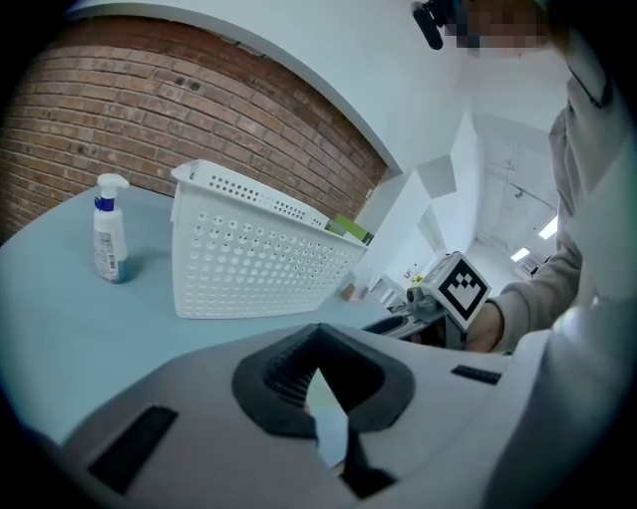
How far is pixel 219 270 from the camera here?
0.17 meters

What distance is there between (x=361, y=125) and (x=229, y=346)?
33.63 inches

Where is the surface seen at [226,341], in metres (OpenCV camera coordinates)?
(-0.147, 0.141, 0.201)

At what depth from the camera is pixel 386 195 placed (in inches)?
33.73

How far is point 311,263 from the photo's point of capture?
25.3cm

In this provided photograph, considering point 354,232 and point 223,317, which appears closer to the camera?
point 223,317

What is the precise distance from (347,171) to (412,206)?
0.51 meters

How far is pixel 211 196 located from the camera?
116 millimetres

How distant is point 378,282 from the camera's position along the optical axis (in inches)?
56.03

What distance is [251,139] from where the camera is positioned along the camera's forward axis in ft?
1.62

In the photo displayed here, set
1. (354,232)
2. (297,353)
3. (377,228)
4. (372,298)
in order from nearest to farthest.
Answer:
1. (297,353)
2. (354,232)
3. (372,298)
4. (377,228)

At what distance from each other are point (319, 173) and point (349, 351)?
0.79m

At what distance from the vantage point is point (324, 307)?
1.381ft

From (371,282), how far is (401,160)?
0.89 metres

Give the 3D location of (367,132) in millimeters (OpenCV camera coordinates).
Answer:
(240, -595, 597)

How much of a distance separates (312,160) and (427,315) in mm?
752

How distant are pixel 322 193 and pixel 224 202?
0.73 meters

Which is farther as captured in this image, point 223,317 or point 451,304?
point 223,317

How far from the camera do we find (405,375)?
4.4cm

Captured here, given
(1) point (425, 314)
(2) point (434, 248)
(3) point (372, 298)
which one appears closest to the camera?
(1) point (425, 314)

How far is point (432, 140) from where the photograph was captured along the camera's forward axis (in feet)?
2.09

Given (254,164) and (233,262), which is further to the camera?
(254,164)

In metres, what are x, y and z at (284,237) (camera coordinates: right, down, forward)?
(-0.044, -0.022, 0.191)
